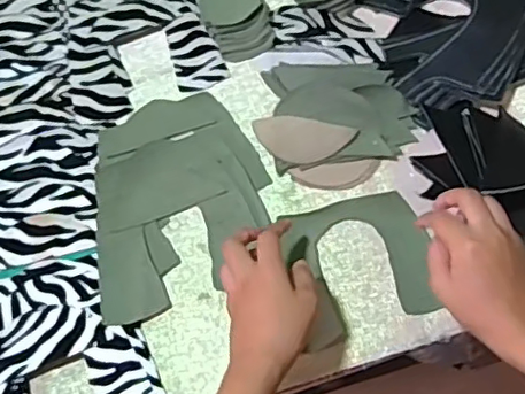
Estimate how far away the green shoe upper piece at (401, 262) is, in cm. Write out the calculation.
Edge pixels: (307, 212), (338, 345)
True size ≈ 12.4 cm
Size in pixels = √((338 − 307)² + (345 − 212)²) = 137 px
Focal length ≈ 650 px
Depth = focal length × true size / size in pixels = 650 × 12.4 / 137 = 58.8 cm
